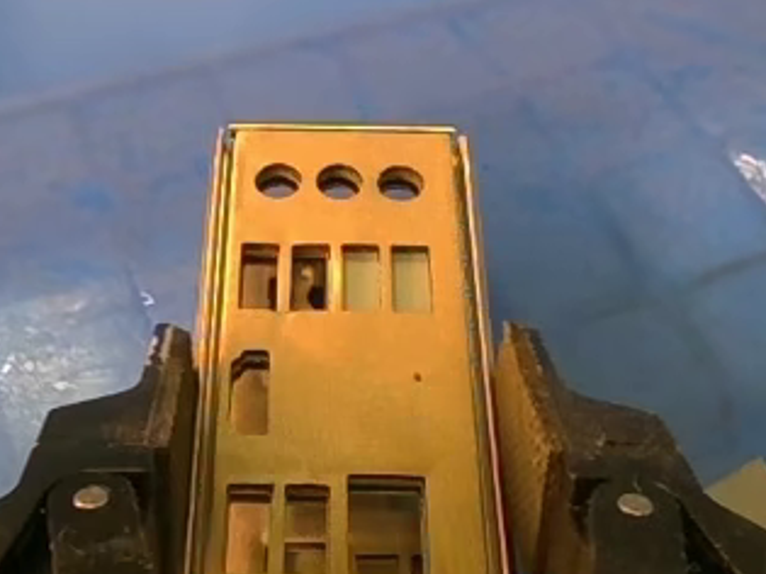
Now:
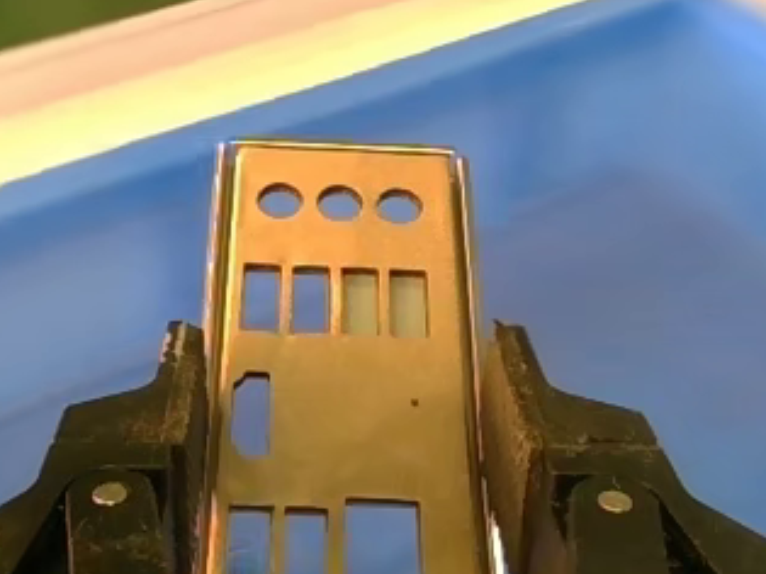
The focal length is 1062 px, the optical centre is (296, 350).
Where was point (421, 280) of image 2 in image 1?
moved
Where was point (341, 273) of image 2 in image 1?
moved
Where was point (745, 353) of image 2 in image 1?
out of view
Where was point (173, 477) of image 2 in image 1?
on the gripper
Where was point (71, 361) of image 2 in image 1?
out of view
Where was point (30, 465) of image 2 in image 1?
[241, 96]
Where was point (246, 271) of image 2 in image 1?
moved
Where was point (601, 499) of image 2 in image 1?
on the gripper
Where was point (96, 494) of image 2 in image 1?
on the gripper
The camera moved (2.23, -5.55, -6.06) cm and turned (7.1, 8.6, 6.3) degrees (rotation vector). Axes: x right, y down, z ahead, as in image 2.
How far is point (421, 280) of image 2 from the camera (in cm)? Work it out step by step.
Same point in image 1: it moved, so can't triangulate
Depth ≈ 17.5 cm
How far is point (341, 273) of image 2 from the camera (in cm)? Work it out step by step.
Same point in image 1: it moved, so can't triangulate
Depth ≈ 17.5 cm
